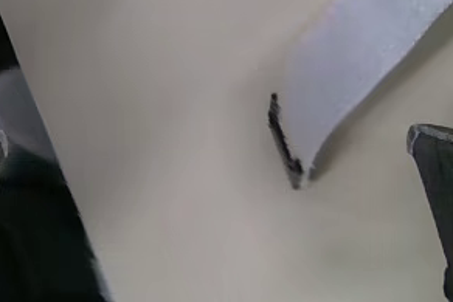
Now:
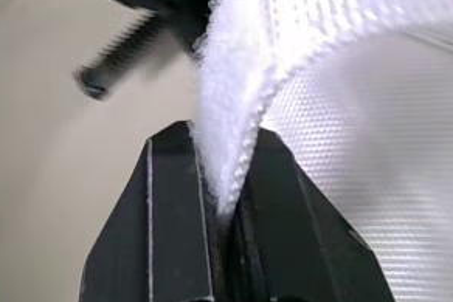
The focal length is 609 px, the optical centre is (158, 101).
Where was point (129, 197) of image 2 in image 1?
on the gripper
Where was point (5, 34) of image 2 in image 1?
out of view
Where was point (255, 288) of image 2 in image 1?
on the gripper
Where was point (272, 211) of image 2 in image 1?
on the gripper
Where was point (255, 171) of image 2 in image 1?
on the gripper
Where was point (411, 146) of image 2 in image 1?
out of view
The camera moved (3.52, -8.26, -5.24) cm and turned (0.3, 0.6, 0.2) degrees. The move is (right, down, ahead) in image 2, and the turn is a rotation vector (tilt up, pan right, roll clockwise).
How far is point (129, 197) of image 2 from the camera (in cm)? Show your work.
In image 1: it moves with the camera, so can't triangulate
Depth ~ 7.4 cm
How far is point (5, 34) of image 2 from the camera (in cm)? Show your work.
In image 1: out of view, so can't triangulate
Depth ~ 32.8 cm
